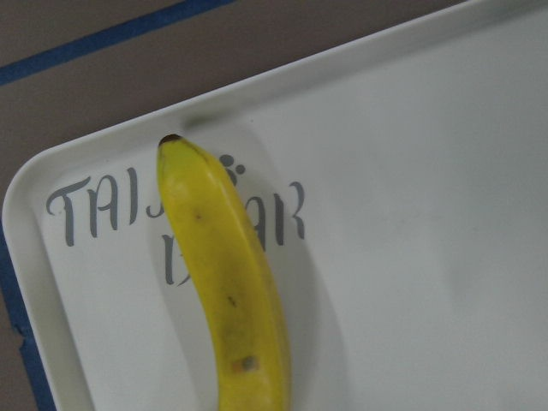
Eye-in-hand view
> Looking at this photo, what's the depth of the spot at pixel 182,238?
Around 173 mm
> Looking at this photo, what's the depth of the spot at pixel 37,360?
Around 205 mm
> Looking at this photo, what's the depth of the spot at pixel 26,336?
Around 206 mm
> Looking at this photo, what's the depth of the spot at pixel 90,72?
Around 213 mm
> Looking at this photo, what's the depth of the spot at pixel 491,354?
Around 199 mm
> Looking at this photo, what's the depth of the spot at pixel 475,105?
Around 205 mm
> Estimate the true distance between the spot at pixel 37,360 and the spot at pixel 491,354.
Around 232 mm
